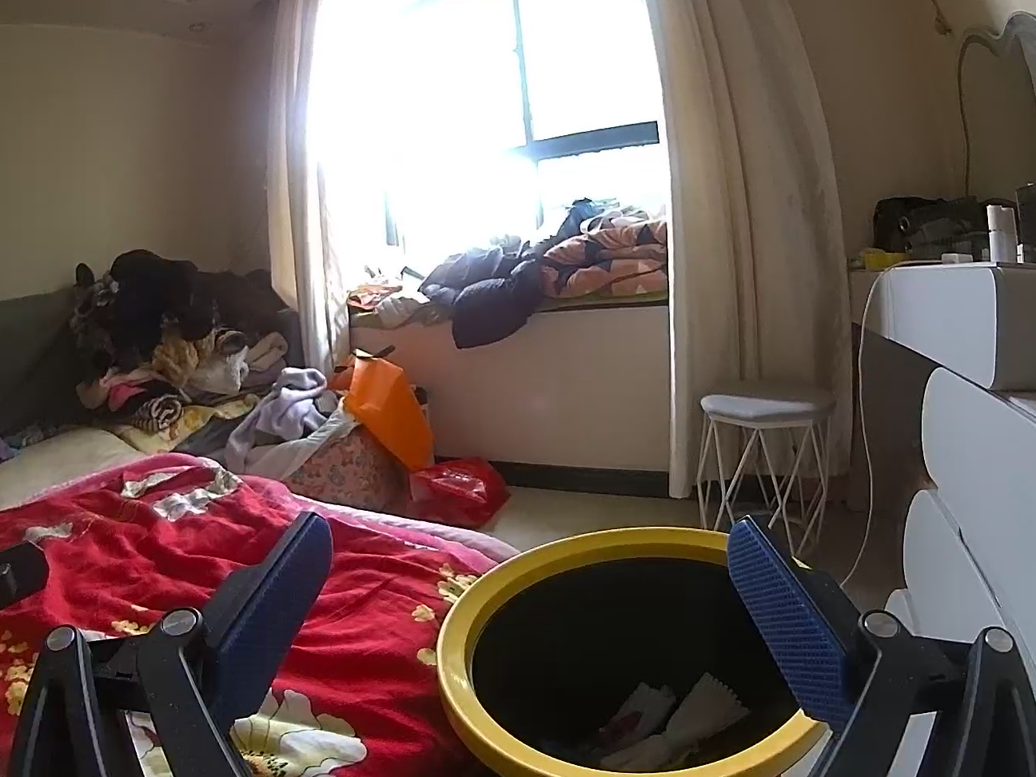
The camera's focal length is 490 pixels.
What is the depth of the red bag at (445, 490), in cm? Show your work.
True size: about 34.6 cm
Endpoints: (409, 488), (508, 495)
Apparent size = sqrt((508 - 409)^2 + (495 - 488)^2) = 99 px
Distance = focal length * true size / apparent size = 490 * 34.6 / 99 = 171.3 cm
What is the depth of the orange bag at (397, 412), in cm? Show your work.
True size: about 40.5 cm
Endpoints: (352, 367), (432, 446)
Apparent size = sqrt((432 - 352)^2 + (446 - 367)^2) = 112 px
Distance = focal length * true size / apparent size = 490 * 40.5 / 112 = 177.2 cm
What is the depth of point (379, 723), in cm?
23.8
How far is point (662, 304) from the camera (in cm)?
145.4
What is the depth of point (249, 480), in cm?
60.1
